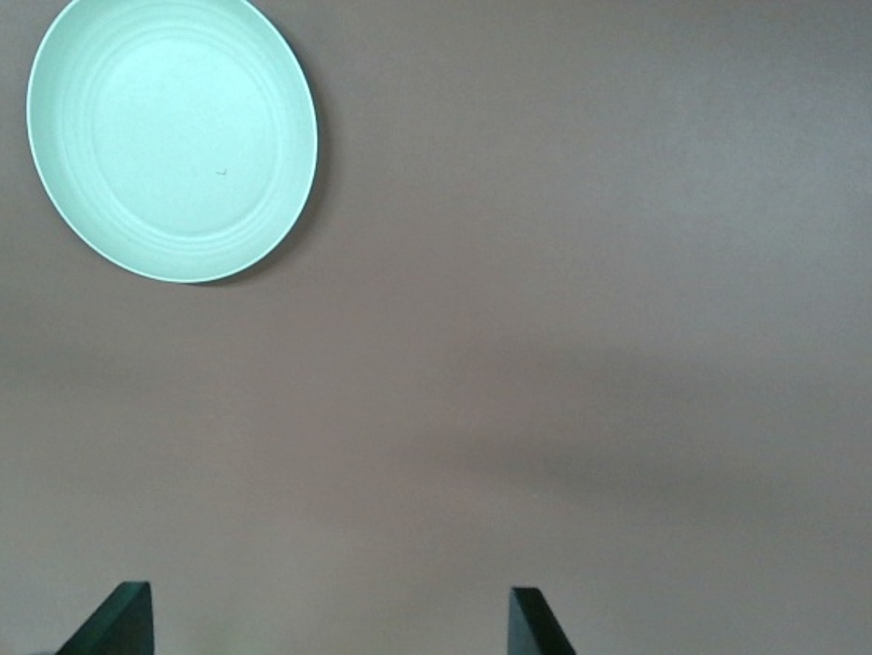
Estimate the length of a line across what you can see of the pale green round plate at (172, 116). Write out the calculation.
Actual size ≈ 22.6 cm
Edge pixels: (30, 141), (316, 141)
Apparent size = 316 - 30 = 286 px
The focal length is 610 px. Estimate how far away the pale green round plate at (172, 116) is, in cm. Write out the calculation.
Depth = focal length · actual size / apparent size = 610 · 22.6 / 286 = 48.2 cm
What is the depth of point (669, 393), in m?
0.547
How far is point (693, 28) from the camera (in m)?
0.455
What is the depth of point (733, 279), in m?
0.513
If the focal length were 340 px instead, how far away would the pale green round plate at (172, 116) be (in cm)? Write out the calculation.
Depth = focal length · actual size / apparent size = 340 · 22.6 / 286 = 26.9 cm
